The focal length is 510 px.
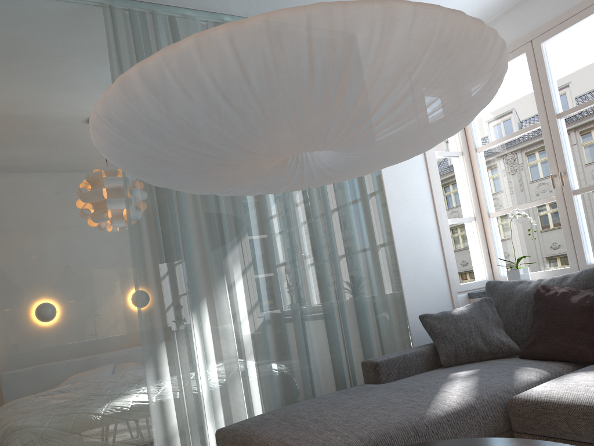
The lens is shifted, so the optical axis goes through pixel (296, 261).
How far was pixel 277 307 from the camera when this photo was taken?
3062 millimetres

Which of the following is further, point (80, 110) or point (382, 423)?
point (80, 110)

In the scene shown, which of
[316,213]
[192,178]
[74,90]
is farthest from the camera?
[316,213]

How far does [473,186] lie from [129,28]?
2727 mm

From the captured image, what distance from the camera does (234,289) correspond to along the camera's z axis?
2.94 m

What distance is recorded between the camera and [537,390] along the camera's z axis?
220cm

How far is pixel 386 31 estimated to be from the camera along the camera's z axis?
1.25m

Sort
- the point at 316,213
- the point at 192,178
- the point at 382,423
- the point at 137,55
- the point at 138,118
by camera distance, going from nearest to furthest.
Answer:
the point at 138,118
the point at 192,178
the point at 382,423
the point at 137,55
the point at 316,213

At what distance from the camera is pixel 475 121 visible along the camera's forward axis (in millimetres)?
38903

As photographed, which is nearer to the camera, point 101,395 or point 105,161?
point 101,395

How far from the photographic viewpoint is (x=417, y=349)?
10.2 feet

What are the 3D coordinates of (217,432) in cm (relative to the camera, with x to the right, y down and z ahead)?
(-39, 85, 254)

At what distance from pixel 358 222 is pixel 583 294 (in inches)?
55.1

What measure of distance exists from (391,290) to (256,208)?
1.12 metres

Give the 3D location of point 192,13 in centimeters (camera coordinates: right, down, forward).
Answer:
(-63, -149, 307)

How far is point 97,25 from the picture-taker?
2771 mm

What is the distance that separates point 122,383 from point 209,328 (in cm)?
53

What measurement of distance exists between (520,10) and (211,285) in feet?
9.50

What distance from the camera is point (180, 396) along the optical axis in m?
2.70

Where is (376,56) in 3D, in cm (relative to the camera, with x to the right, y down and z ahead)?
(20, -51, 128)

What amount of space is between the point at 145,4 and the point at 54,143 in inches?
39.5

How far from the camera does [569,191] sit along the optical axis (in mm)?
3446

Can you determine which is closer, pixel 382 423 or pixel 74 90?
pixel 382 423
